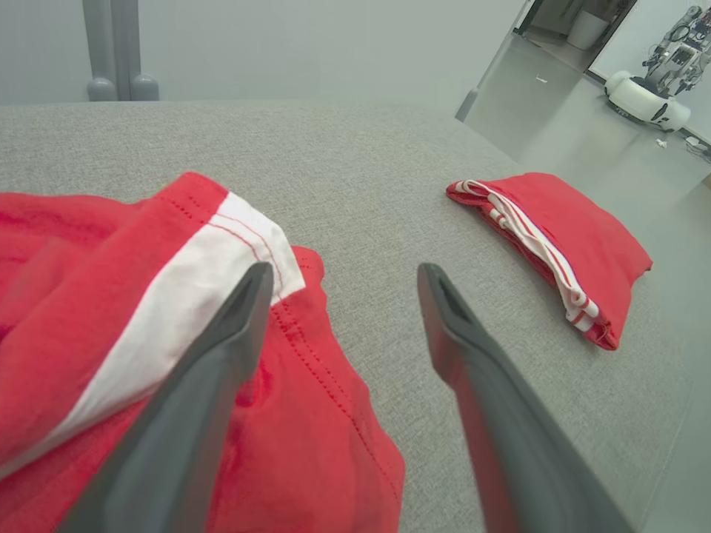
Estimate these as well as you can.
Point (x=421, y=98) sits 101.1 centimeters from the camera.
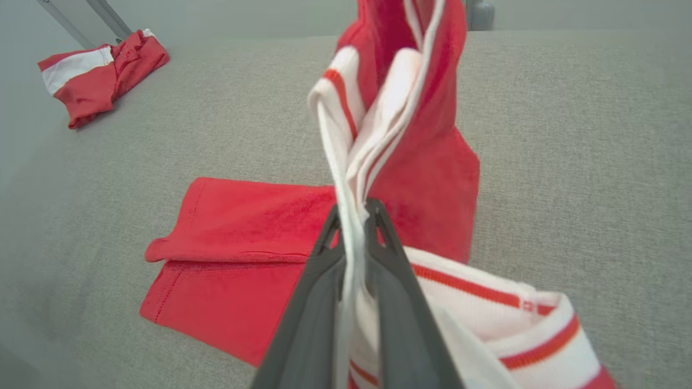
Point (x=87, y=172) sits 38.8 centimeters from the camera.
